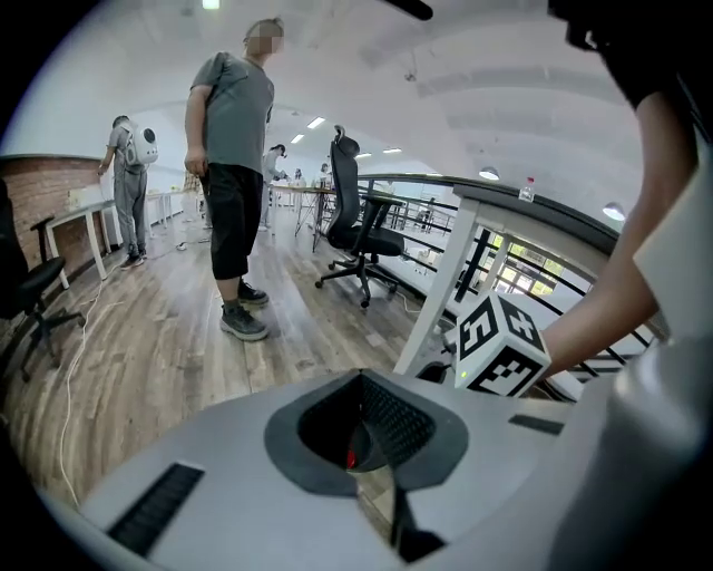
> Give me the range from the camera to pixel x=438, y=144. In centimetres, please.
342.2cm
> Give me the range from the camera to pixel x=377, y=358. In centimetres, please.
79.6cm
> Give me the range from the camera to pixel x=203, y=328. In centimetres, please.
70.4cm
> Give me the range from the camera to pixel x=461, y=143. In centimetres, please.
336.1cm
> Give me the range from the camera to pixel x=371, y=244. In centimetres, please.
106.3cm
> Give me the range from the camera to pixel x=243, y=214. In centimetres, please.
62.9cm
